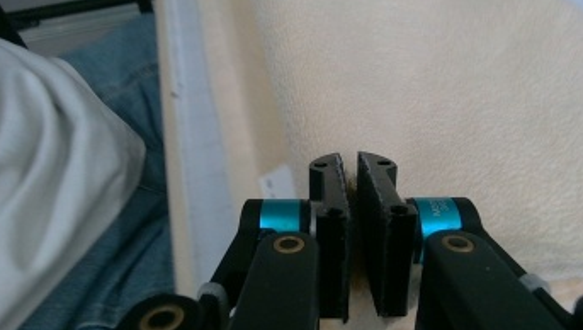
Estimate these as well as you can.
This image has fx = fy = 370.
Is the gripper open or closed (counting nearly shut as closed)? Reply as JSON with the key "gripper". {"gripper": "closed"}
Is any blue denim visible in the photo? Yes, blue denim is visible on the left side.
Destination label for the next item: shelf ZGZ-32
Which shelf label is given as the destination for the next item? Shelf ZGZ-32
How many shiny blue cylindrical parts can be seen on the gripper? There are two shiny blue cylindrical parts.
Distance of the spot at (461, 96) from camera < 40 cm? Yes.
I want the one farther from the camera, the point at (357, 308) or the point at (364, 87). The point at (364, 87).
